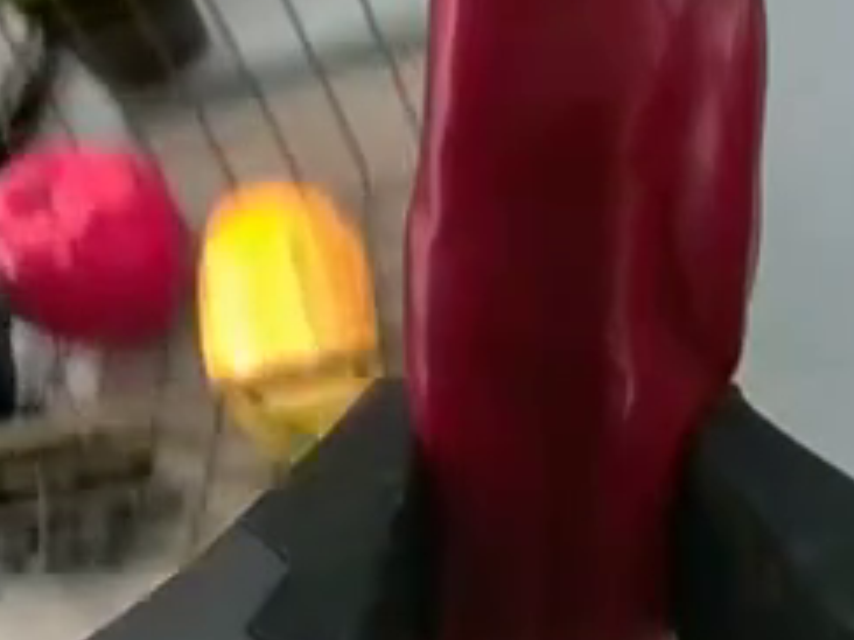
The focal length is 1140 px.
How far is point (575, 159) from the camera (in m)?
0.086
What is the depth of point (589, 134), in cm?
8.6
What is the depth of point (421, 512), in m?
0.086
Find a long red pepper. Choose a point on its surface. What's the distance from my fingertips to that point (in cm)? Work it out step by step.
Where the fingertips would meet: at (546, 432), depth ≈ 11.0 cm
Long red pepper: at (582, 222), depth ≈ 8.7 cm
Ahead = object depth - fingertip depth = 8.7 - 11.0 = -2.3 cm
Right of the fingertips ≈ 0.1 cm
Down from the fingertips ≈ -2.0 cm
Distance = sqrt(ahead^2 + right^2 + down^2) = sqrt((-2.3)^2 + 0.1^2 + (-2.0)^2) = 3.0 cm
